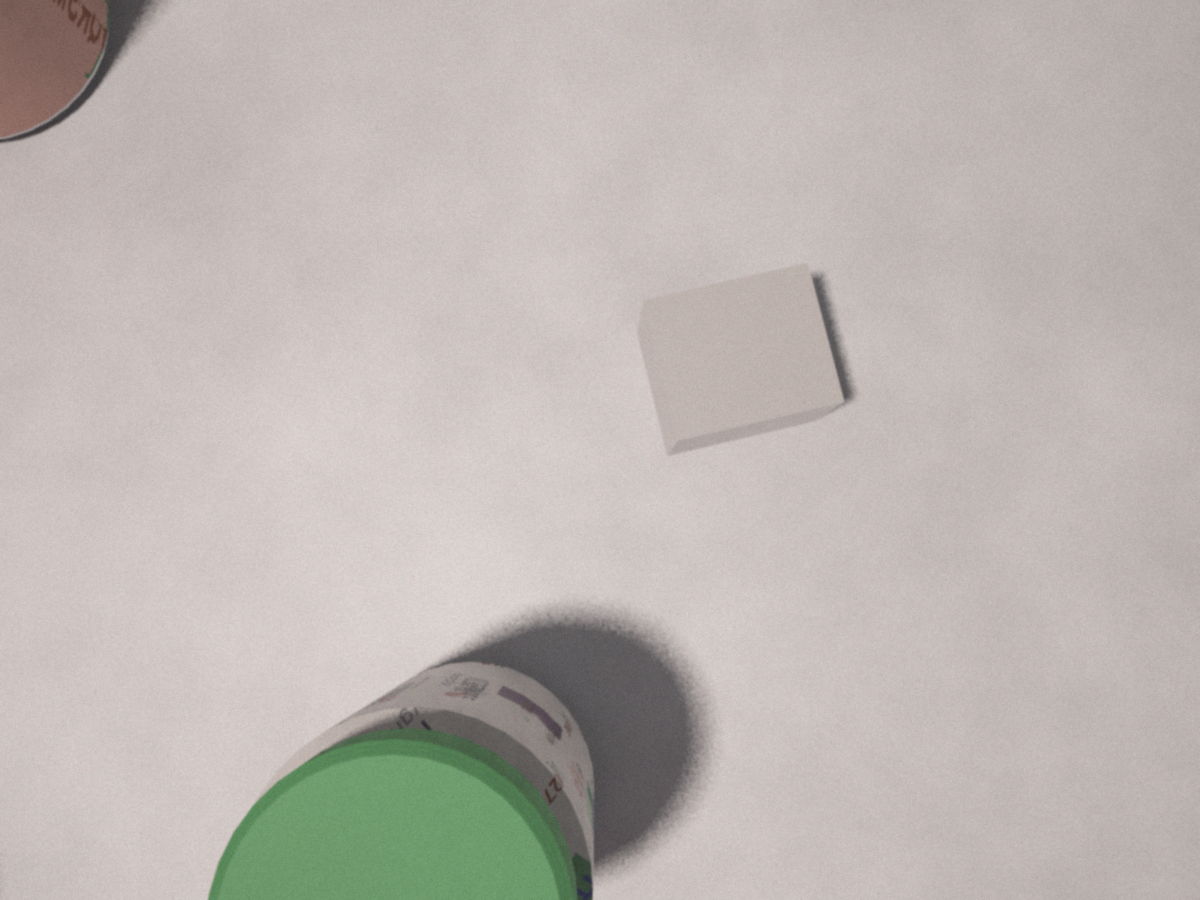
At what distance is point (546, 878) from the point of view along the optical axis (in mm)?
158

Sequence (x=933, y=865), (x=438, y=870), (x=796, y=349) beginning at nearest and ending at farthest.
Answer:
(x=438, y=870), (x=796, y=349), (x=933, y=865)

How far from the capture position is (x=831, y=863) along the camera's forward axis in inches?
10.35

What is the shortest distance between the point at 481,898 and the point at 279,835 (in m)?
0.032

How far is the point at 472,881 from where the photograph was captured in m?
0.158

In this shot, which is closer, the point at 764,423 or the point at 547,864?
the point at 547,864

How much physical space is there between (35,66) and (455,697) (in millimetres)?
188

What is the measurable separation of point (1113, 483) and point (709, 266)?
11.8 cm

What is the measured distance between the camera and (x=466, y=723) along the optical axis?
0.179 m

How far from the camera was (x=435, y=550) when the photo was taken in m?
0.271

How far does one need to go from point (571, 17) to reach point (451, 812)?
0.212 meters

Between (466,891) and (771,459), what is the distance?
14.6 centimetres

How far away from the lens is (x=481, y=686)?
0.219 m

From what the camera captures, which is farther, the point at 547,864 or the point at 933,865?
the point at 933,865

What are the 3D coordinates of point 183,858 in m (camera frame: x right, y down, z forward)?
(-0.103, 0.101, 0.263)

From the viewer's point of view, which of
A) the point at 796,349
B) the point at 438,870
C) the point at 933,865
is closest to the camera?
the point at 438,870

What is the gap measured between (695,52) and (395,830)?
0.700 feet

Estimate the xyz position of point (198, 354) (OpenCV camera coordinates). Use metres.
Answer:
(-0.104, -0.025, 0.276)

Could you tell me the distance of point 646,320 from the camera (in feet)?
0.803

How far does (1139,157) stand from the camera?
28.2cm

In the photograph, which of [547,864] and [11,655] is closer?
[547,864]

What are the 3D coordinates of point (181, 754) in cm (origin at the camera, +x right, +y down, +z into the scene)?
(-10.4, 7.6, 26.5)

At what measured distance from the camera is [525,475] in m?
0.273
